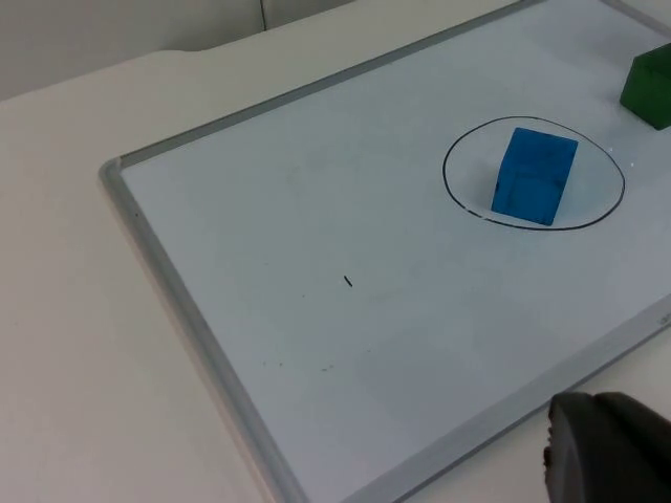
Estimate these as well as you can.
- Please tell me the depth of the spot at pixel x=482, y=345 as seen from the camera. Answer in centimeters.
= 44.3
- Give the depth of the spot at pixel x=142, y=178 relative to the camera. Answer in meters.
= 0.572
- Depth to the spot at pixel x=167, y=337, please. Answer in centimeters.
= 46.0
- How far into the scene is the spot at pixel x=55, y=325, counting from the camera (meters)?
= 0.472
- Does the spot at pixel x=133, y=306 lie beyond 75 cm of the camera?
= no
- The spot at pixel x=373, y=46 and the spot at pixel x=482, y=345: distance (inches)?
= 15.4
